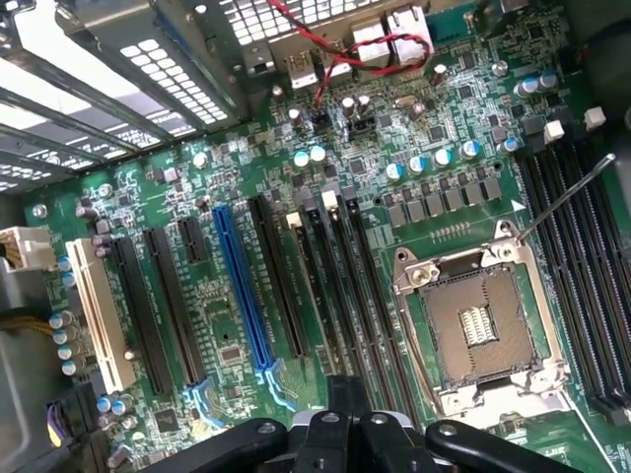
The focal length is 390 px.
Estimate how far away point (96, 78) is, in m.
0.138
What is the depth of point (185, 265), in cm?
22.2
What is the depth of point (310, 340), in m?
0.217
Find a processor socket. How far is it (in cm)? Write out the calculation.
Position in the image: (478, 331)
Edges: (459, 250), (503, 414)
Apparent size = sqrt((503 - 459)**2 + (414 - 250)**2) = 170 px
Real size ~ 8.8 cm
Depth = focal length * real size / apparent size = 390 * 8.8 / 170 = 20.2 cm
